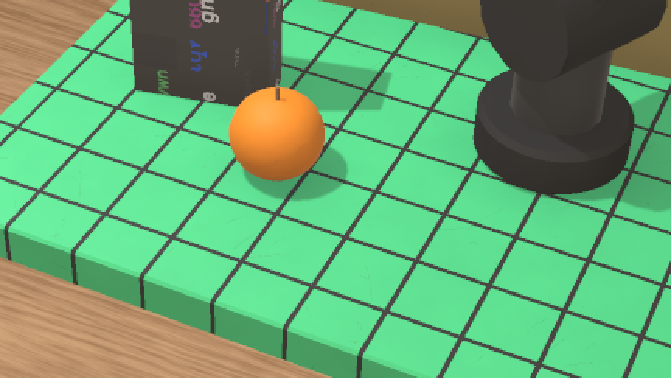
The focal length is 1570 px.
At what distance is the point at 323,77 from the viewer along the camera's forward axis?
111.6 centimetres

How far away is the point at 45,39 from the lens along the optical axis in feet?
8.925

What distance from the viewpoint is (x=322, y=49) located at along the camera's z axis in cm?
114.1

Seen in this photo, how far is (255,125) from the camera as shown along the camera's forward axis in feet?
3.259

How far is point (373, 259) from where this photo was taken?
0.977m

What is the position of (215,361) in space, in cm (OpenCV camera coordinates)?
(-16.5, 23.7, 217.2)

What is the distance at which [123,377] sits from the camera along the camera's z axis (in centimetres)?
214.6

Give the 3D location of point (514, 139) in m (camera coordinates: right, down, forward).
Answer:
(0.117, -0.032, 1.015)

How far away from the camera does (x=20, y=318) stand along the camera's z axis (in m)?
2.222

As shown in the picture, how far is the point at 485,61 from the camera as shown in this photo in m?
1.137

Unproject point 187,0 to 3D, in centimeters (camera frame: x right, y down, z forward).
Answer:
(-9.8, -12.4, 103.6)

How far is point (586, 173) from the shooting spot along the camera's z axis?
1.015 metres
